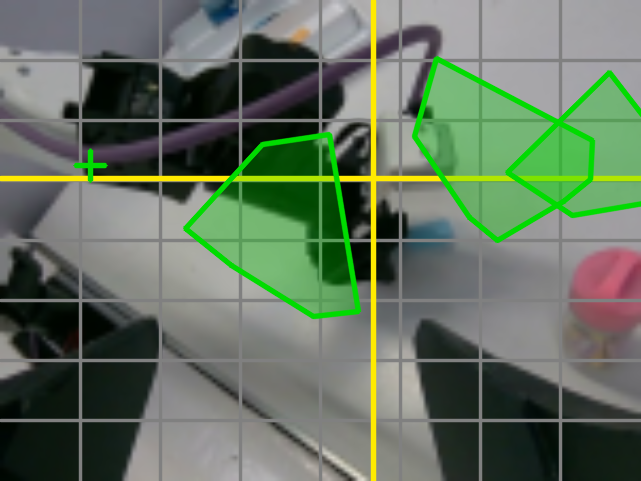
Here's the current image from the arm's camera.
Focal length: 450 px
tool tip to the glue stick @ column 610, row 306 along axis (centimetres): 6.0
